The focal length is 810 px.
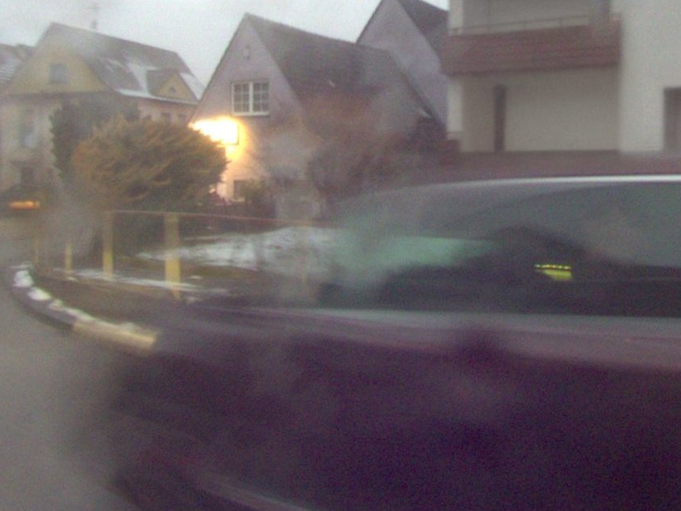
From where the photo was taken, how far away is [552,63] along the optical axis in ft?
65.1

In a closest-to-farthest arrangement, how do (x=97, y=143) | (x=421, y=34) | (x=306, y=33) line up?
(x=97, y=143) < (x=306, y=33) < (x=421, y=34)

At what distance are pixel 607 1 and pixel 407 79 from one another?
50.5 ft

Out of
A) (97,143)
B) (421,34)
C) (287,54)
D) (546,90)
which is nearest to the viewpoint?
(97,143)

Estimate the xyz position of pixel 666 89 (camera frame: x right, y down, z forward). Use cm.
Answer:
(771, -381, 1881)

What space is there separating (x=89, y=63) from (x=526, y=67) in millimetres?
32836

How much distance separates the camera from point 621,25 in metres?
19.1

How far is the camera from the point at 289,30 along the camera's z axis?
29262 millimetres

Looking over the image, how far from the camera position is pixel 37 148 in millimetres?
47947

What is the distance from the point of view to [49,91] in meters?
47.2

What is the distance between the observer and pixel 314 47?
30148 millimetres

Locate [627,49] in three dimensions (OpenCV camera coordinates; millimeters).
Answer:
(6933, -4840, 19150)

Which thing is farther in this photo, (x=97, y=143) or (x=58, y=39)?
(x=58, y=39)

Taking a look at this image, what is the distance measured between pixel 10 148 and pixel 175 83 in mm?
10753

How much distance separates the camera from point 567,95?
71.3 ft

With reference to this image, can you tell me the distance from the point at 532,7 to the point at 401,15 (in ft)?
34.7

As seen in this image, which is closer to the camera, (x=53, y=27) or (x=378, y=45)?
(x=378, y=45)

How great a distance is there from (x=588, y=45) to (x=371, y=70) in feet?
48.4

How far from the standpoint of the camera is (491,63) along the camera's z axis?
20661mm

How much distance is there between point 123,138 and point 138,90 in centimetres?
3412

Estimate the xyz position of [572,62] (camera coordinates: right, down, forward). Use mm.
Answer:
(5731, -4607, 19540)

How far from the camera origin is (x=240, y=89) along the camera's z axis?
2844 cm

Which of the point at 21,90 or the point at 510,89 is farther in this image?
the point at 21,90
